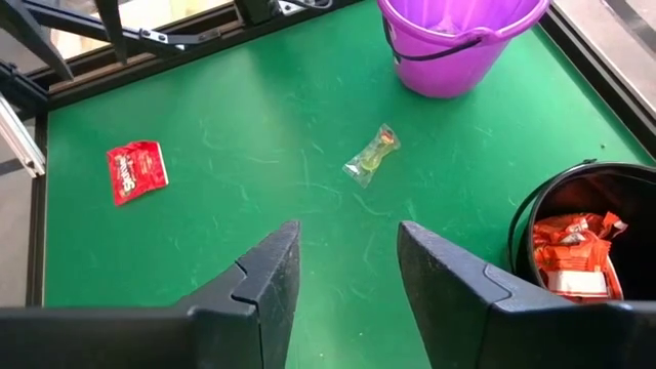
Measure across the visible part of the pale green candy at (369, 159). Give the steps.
Real size: about 7.8 cm
Edge pixels: (353, 178), (395, 133)
Apparent size = sqrt((395 - 353)^2 + (178 - 133)^2) = 62 px
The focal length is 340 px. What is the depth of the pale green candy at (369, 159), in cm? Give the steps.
Distance from the camera = focal length * real size / apparent size = 340 * 7.8 / 62 = 42.8 cm
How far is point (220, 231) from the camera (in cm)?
39.9
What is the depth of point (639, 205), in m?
0.276
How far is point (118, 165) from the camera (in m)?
0.450
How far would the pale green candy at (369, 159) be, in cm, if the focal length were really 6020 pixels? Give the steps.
Distance from the camera = focal length * real size / apparent size = 6020 * 7.8 / 62 = 757.4 cm
